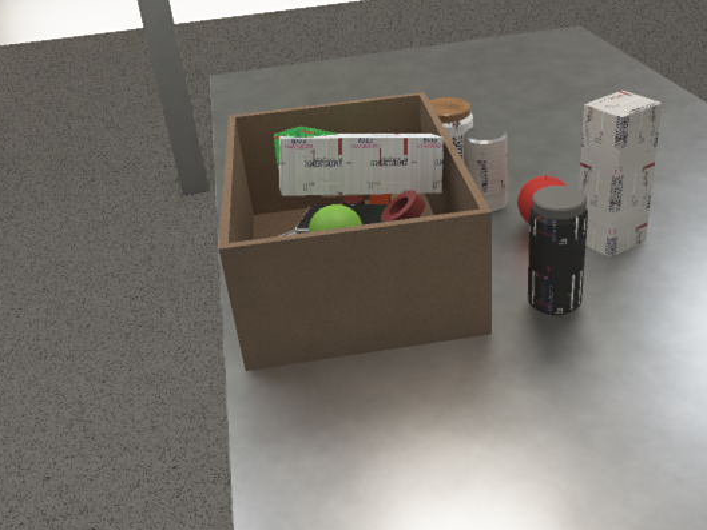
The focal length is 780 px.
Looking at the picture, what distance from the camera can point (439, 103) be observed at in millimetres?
1255

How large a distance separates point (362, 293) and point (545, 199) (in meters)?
0.241

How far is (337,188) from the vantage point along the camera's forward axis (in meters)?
0.993

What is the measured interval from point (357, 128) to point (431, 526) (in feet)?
2.192

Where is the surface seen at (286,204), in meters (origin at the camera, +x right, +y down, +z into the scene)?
(-0.107, -0.097, 1.258)

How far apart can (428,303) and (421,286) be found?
27mm

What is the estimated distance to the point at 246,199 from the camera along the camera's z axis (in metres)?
1.171

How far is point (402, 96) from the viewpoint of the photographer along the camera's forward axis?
3.886 feet

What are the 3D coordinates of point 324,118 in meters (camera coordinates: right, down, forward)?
(-0.044, -0.224, 1.188)

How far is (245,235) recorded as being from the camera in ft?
3.498

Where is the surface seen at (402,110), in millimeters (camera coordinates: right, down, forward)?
(77, -239, 1195)

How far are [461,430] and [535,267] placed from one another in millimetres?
237

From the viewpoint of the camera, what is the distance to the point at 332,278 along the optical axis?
0.877 metres

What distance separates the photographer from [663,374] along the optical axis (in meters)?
0.853

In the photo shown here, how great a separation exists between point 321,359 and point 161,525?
0.920 m

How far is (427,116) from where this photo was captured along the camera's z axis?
1.140m

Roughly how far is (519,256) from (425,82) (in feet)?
2.503

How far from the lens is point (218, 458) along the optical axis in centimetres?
180.7
